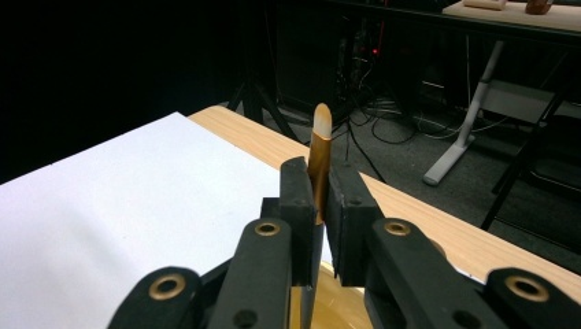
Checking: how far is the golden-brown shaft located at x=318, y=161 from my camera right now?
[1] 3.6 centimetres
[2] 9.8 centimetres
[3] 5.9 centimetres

2

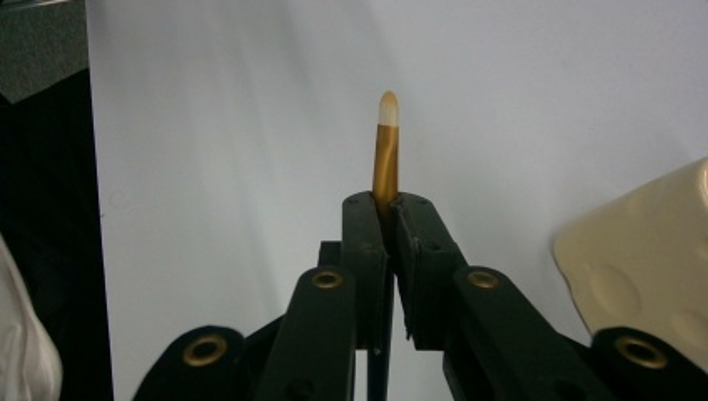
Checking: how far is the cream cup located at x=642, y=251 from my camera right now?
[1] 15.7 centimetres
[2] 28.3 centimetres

1

